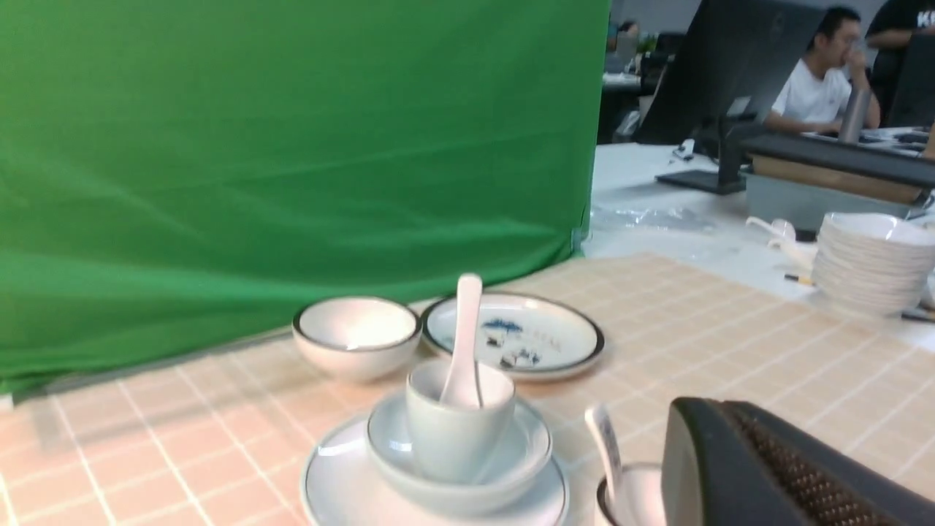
Would you mind estimating how wide the bowl at (355, 331) is? Measure in centimeters. No need to be exact. Don't use digits.
=> ten centimetres
